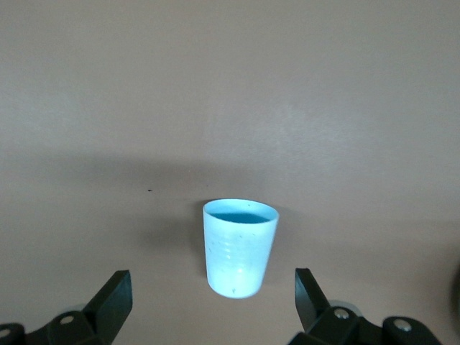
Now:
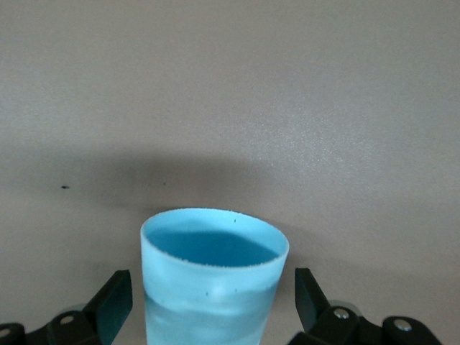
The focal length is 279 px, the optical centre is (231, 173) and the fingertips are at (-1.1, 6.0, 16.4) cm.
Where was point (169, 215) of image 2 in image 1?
[212, 204]
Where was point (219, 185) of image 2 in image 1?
[239, 185]
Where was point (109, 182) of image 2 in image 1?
[175, 186]
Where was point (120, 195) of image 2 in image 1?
[182, 194]
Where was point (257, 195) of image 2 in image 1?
[261, 189]
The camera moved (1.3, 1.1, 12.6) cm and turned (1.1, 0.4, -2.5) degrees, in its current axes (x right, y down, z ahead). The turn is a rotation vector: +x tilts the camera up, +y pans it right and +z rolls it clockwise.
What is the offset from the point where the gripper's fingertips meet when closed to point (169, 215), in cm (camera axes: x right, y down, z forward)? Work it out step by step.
Same point in image 1: (212, 204)
Lens distortion: small
With the camera's turn undone = (212, 204) rotated by (-1.1, -0.4, 2.5) degrees = (209, 209)
Disparity in x = 209 - 169 = 40 px
Pixels from centre = 209 - 231 = -22 px
Depth = (focal length * move right - pixels from centre * move ahead) / disparity = (279 * 1.3 - (-22) * 12.6) / 40 = (362.7 - (-277.2)) / 40 = 639.9 / 40 = 16.0 cm
Right of the camera = (x - centre x) * depth / focal length = (169 - 231) * 16.0 / 279 = -3.6 cm
Down from the camera = (y - centre y) * depth / focal length = (215 - 173) * 16.0 / 279 = 2.4 cm
Offset = (right, down, depth) - fingertips = (-3.6, 2.4, 16.0) - (-1.1, 6.0, 16.4) = (-2.5, -3.6, -0.4) cm
Between the fingers? no
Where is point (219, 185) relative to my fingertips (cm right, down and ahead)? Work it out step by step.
Same point in image 1: (239, 185)
Lens distortion: small
With the camera's turn undone = (239, 185) rotated by (-1.1, -0.4, 2.5) degrees = (236, 191)
Disparity in x = 236 - 219 = 17 px
Pixels from centre = 236 - 231 = 5 px
Depth = (focal length * move right - pixels from centre * move ahead) / disparity = (279 * 1.3 - 5 * 12.6) / 17 = (362.7 - 63) / 17 = 299.7 / 17 = 17.6 cm
Right of the camera = (x - centre x) * depth / focal length = (219 - 231) * 17.6 / 279 = -0.8 cm
Down from the camera = (y - centre y) * depth / focal length = (185 - 173) * 17.6 / 279 = 0.8 cm
Offset = (right, down, depth) - fingertips = (-0.8, 0.8, 17.6) - (-1.1, 6.0, 16.4) = (0.3, -5.2, 1.2) cm
Between the fingers? no
